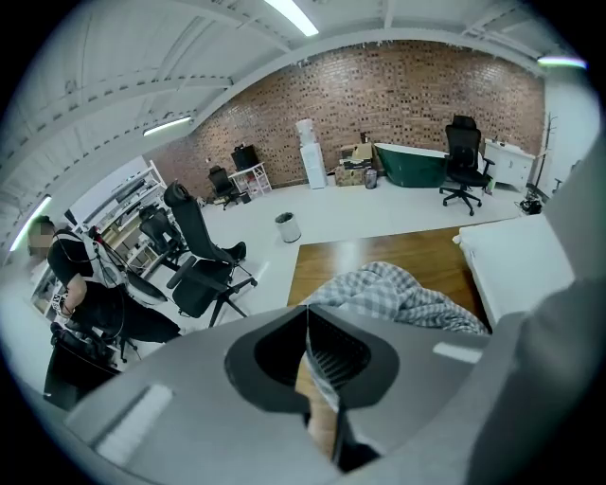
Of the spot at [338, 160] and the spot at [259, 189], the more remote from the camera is the spot at [259, 189].
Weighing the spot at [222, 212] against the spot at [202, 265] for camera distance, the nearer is the spot at [202, 265].
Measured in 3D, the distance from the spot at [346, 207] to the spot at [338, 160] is 1.47 metres.
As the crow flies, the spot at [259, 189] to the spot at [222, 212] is 1.27 metres.
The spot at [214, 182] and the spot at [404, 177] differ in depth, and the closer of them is the spot at [404, 177].
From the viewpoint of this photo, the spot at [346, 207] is 2.16 metres away.
